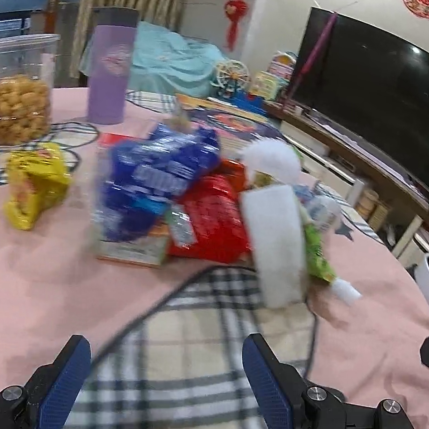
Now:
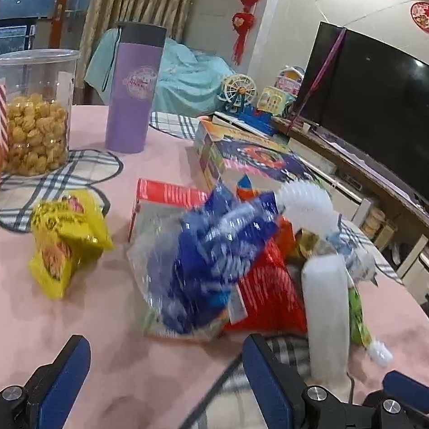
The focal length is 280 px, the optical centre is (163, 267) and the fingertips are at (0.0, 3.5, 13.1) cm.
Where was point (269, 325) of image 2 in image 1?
[222, 256]
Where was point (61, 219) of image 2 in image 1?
[30, 162]
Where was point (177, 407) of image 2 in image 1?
[119, 318]
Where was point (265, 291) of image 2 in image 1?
[214, 220]
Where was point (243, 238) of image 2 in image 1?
[177, 161]
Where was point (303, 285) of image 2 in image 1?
[244, 207]
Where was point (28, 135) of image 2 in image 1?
[13, 109]
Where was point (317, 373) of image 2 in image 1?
[267, 297]
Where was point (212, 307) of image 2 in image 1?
[141, 211]
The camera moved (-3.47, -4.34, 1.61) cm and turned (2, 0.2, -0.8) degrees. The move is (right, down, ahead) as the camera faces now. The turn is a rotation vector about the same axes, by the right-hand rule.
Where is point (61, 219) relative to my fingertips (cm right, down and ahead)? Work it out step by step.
Match in image 1: (30, 162)
Lens distortion: too large to triangulate
Depth by eye ≈ 16.9 cm
Right of the camera ≈ -6.5 cm
Down from the camera ≈ -3.0 cm
From the fingertips = (right, down, depth) − fingertips = (-6.5, -3.0, 16.9) − (0.0, 3.5, 13.1) = (-6.5, -6.5, 3.8) cm
Between the fingers? no
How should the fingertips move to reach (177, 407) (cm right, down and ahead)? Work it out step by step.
Match in image 1: (119, 318)
Lens distortion: too large to triangulate
Depth by eye ≈ 14.3 cm
Right of the camera ≈ 0.8 cm
Down from the camera ≈ 7.9 cm
From the fingertips = (right, down, depth) − fingertips = (0.8, 7.9, 14.3) − (0.0, 3.5, 13.1) = (0.8, 4.4, 1.2) cm
Between the fingers? no
